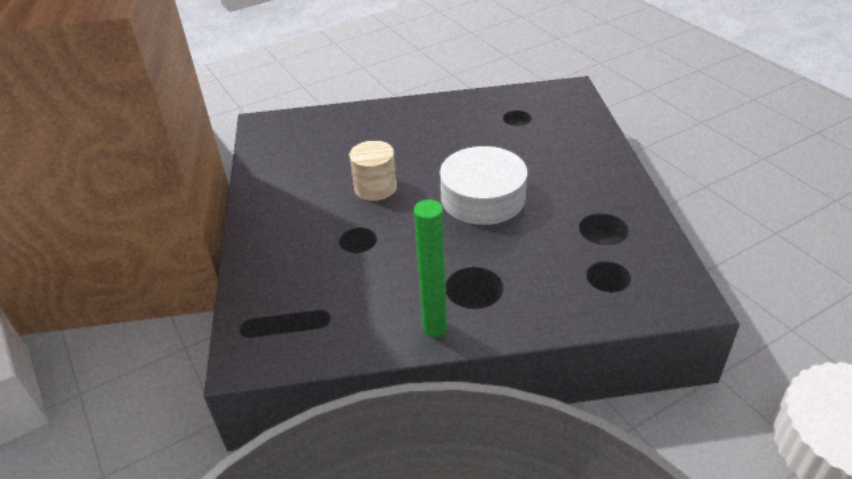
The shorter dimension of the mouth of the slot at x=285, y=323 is 10 mm.
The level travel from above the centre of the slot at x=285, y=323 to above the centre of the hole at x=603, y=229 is 137 mm.
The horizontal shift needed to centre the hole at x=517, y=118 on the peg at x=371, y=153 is 89 mm.
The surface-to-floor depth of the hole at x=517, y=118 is 5 mm.
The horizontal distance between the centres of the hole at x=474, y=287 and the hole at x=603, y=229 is 65 mm.
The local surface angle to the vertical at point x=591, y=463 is 21 deg.
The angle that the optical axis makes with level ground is 42 deg.
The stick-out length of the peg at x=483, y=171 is 15 mm.
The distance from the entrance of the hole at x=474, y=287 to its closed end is 16 mm.
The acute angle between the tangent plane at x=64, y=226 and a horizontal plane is 90 deg.
